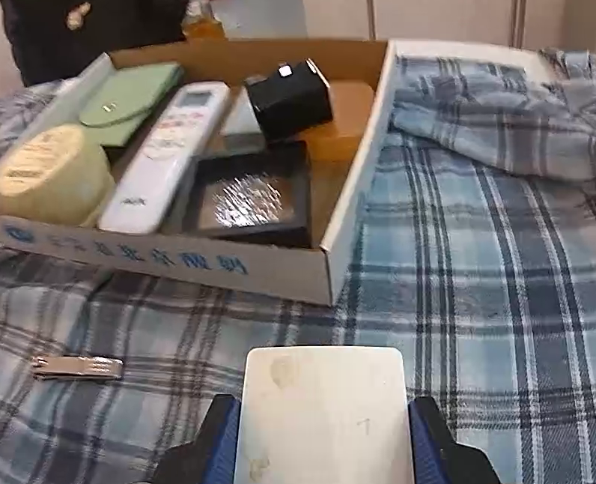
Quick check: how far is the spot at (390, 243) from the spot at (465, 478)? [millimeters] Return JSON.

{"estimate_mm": 155}

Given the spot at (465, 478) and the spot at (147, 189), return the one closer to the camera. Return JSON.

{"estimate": "spot at (465, 478)"}

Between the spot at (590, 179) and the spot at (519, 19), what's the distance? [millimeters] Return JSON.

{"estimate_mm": 1273}

